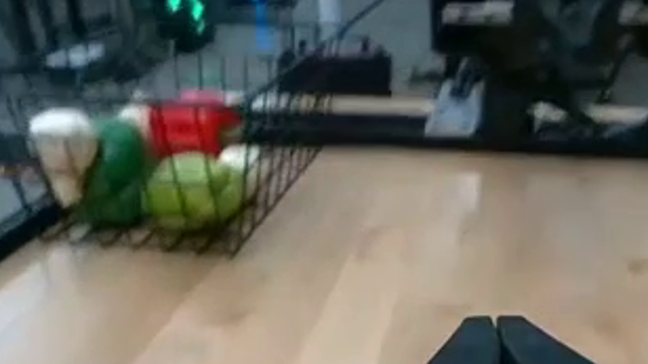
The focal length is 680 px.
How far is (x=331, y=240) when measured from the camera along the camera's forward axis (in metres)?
0.532

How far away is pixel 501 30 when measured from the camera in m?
0.476

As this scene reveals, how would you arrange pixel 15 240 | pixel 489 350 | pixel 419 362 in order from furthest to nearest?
pixel 15 240 → pixel 419 362 → pixel 489 350

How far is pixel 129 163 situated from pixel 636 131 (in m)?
0.463

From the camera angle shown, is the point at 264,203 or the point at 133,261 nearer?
the point at 133,261

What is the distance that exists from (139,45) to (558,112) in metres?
3.932

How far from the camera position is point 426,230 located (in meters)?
0.535

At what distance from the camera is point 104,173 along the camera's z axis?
0.541 meters

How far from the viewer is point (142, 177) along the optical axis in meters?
0.561

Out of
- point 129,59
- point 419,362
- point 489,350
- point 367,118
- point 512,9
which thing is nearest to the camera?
point 489,350

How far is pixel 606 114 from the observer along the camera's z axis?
69.6 centimetres

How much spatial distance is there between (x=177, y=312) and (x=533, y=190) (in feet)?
1.051

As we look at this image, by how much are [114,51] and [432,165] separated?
3993 millimetres

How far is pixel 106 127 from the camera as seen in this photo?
1.828 feet

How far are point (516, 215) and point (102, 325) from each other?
32.0 centimetres

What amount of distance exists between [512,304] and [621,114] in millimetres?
349

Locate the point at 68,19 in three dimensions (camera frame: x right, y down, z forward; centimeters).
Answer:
(-146.3, -93.2, 433.5)

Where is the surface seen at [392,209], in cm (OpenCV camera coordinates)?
(5.9, 2.3, 57.3)

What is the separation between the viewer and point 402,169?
0.655m

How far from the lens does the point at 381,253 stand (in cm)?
50.5

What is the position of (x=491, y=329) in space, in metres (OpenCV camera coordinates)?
(0.025, 0.022, 0.098)

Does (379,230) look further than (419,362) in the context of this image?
Yes

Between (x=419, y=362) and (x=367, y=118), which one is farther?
(x=367, y=118)
